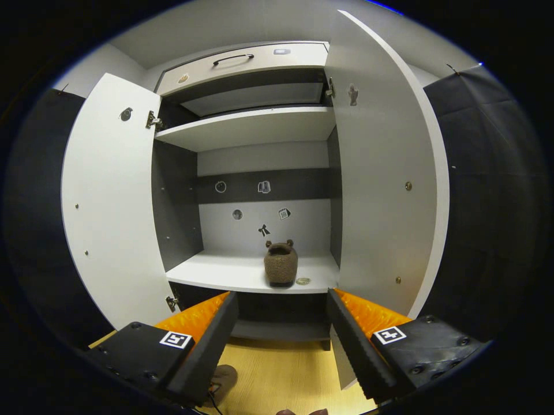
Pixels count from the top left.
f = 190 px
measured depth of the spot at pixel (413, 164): 4.7 inches.
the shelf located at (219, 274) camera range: 19.1 inches.
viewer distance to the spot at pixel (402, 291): 5.1 inches.
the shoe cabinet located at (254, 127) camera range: 17.4 inches.
